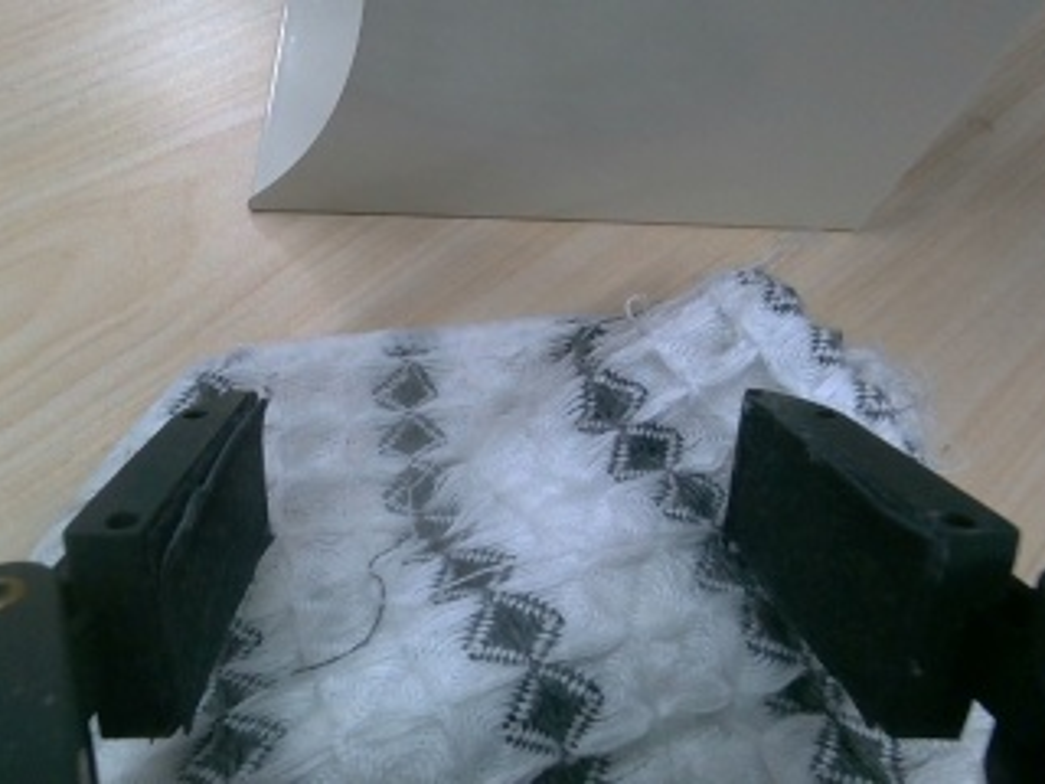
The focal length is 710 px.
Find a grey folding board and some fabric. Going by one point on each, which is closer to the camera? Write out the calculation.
Grey folding board: pixel (746, 112), depth ≈ 13.8 cm
Fabric: pixel (507, 628), depth ≈ 9.9 cm
Compare the depths: 9.9 < 13.8
Closer to the camera: fabric
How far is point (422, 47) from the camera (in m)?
0.130
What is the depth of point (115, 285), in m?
0.151
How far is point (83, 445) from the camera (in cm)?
13.3
